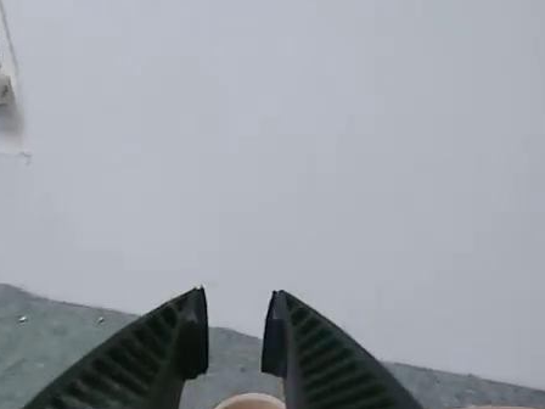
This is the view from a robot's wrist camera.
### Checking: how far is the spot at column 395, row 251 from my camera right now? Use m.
The camera is 0.478 m from the spot at column 395, row 251.

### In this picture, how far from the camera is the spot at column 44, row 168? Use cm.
Approximately 60.2 cm.

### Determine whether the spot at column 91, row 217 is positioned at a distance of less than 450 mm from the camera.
no

